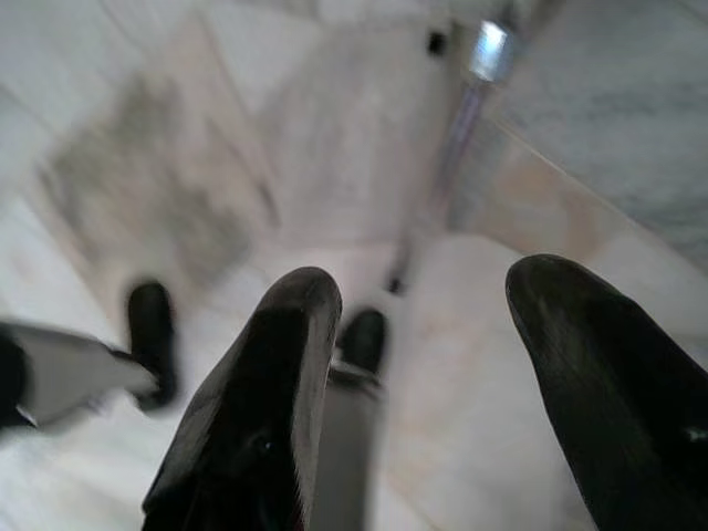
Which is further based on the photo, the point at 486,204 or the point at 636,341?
the point at 486,204

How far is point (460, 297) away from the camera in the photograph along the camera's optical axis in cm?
64.1

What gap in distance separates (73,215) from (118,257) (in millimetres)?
92

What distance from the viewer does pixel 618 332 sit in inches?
2.69

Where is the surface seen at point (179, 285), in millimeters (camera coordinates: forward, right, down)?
(653, -257, 36)

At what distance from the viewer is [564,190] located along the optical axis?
0.636 metres

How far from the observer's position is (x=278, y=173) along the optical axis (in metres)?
0.646

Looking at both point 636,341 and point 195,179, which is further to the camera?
point 195,179

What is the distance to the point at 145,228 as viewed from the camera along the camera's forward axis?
2.142 feet

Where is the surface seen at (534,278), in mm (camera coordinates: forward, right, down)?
(92, 37, 3)

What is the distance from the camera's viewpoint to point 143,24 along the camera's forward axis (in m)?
0.647

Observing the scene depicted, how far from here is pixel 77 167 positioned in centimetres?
65.4

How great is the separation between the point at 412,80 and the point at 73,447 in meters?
0.736

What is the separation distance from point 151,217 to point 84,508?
0.451m

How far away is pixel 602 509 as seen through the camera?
0.223 feet

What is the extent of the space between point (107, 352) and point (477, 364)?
0.476 m

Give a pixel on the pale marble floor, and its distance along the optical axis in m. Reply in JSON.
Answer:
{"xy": [331, 133], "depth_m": 0.642}
